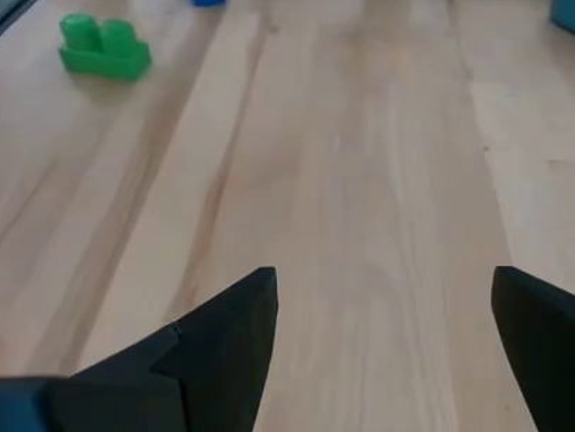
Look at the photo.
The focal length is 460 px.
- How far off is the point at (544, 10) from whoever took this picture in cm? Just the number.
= 47.6
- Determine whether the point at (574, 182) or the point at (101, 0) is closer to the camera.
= point at (574, 182)
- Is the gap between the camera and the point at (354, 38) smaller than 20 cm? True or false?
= false
